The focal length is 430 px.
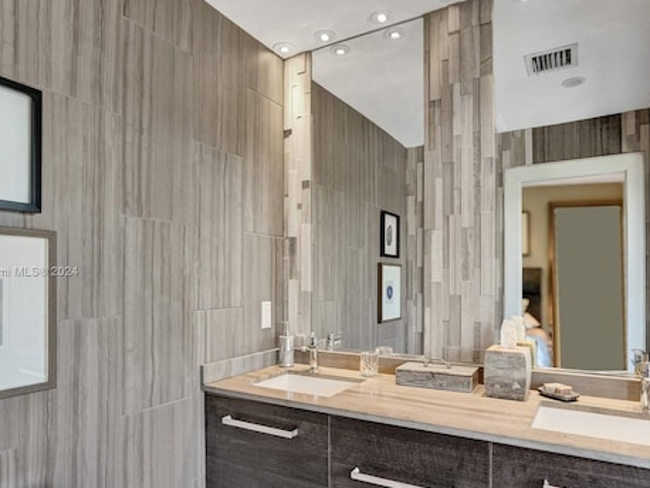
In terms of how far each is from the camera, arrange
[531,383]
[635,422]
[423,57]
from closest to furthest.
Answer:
[635,422]
[531,383]
[423,57]

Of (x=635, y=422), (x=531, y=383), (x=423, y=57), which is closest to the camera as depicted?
(x=635, y=422)

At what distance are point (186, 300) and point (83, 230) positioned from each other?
454 millimetres

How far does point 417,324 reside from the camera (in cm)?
182

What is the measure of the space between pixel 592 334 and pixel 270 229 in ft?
4.78

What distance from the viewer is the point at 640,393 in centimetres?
132

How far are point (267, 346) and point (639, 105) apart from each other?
1800 mm

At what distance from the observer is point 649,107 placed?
145 cm

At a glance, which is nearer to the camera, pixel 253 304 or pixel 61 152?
pixel 61 152

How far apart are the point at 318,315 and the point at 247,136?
0.90m

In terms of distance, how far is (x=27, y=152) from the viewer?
1.24 metres

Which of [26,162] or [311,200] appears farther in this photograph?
[311,200]

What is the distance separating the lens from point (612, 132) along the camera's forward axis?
1.51m

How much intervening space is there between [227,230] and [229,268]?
17 centimetres

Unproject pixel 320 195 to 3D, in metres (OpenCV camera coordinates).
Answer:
(-0.02, -0.24, 2.14)

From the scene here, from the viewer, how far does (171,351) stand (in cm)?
160

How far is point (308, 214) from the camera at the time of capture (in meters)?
2.14

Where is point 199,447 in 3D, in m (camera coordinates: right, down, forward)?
(-0.50, 0.81, 1.67)

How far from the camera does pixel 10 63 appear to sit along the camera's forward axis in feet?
4.05

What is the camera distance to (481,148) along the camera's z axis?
172 cm

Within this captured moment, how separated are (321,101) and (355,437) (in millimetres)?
1596

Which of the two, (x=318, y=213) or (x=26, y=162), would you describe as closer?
(x=26, y=162)

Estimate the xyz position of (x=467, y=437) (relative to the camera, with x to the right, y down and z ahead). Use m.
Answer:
(0.39, 0.54, 1.12)
